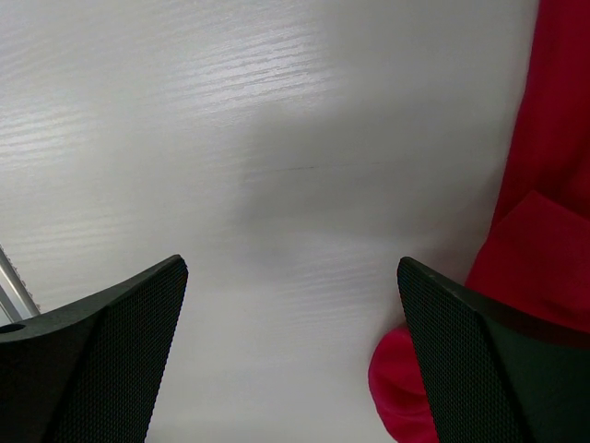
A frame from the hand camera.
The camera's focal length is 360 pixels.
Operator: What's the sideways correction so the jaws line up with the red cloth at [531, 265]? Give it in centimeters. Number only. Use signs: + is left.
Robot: -10.2
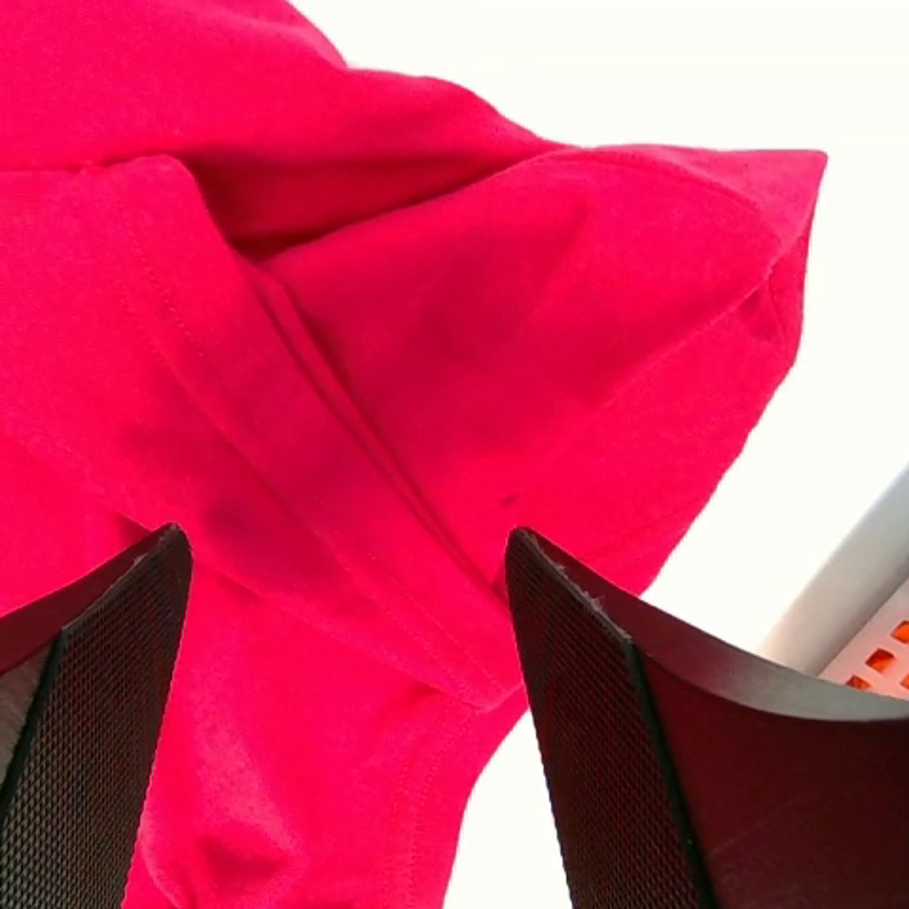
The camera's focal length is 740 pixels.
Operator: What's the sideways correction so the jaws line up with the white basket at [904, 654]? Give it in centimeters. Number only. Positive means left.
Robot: -15.0
